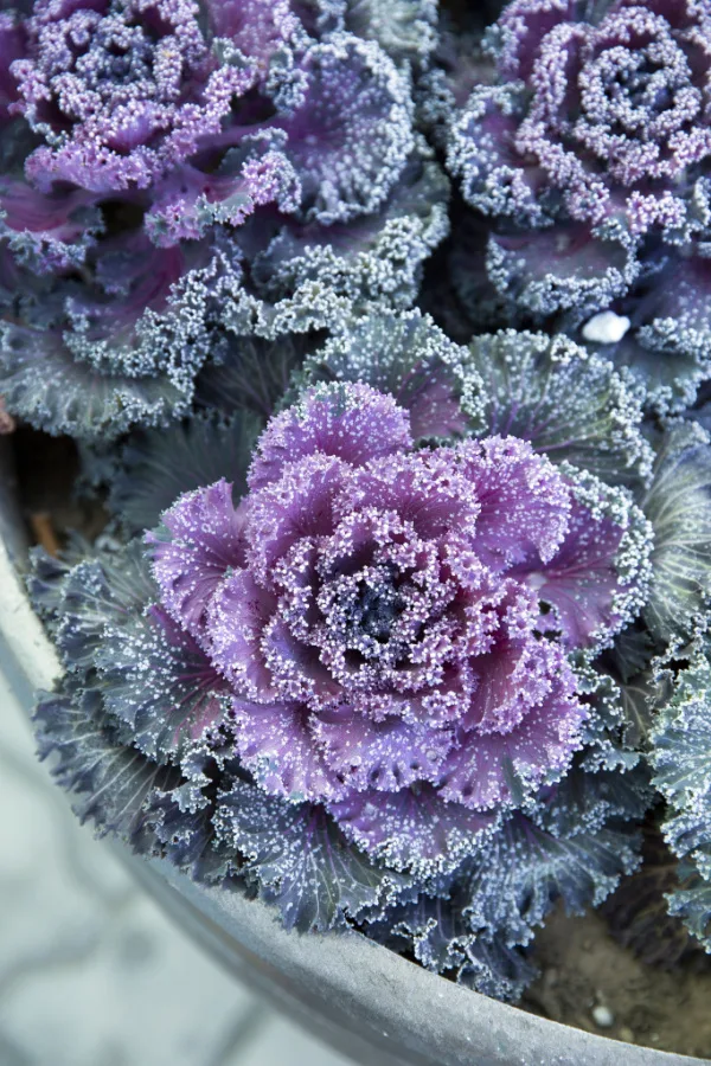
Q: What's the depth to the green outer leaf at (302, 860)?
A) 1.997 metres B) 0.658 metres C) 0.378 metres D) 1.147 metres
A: B
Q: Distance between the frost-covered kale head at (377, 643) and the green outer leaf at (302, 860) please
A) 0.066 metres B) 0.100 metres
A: B
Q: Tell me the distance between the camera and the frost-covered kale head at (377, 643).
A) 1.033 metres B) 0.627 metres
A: B
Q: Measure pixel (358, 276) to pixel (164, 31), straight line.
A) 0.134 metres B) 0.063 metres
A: A
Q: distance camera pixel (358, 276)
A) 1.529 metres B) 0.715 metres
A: B
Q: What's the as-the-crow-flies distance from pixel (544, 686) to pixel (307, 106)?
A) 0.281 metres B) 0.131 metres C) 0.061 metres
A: A
